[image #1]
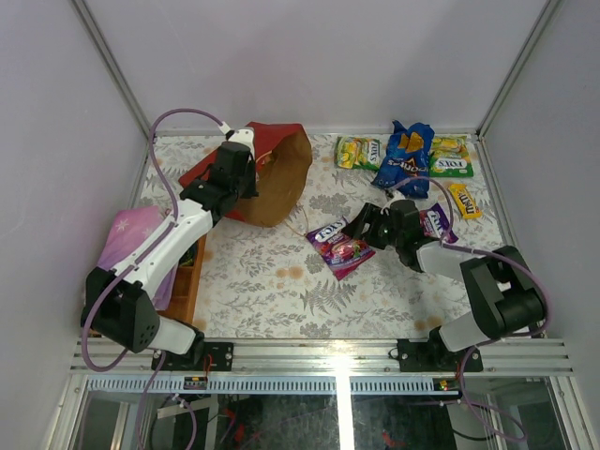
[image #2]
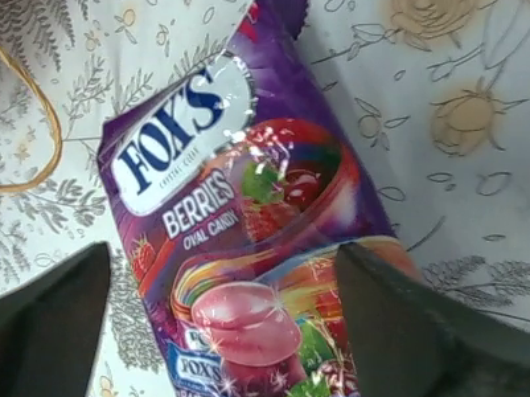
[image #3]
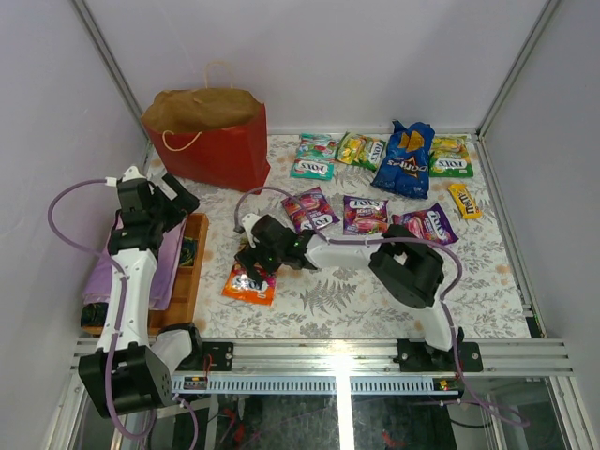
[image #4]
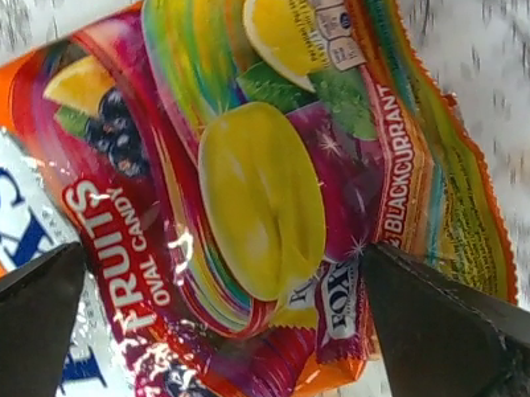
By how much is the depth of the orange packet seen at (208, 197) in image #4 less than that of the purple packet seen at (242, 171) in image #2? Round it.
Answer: 3 centimetres
